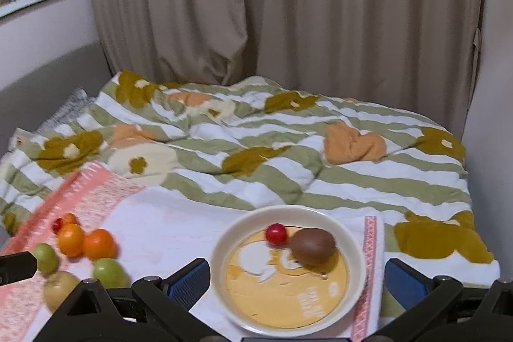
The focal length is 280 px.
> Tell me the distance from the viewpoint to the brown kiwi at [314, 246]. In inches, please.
13.9 inches
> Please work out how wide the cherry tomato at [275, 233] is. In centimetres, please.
3.2 centimetres
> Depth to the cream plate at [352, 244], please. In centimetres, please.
36.7 centimetres
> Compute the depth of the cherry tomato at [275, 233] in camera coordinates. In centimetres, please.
38.6 centimetres
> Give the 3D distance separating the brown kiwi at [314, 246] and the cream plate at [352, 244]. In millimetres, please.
54 millimetres
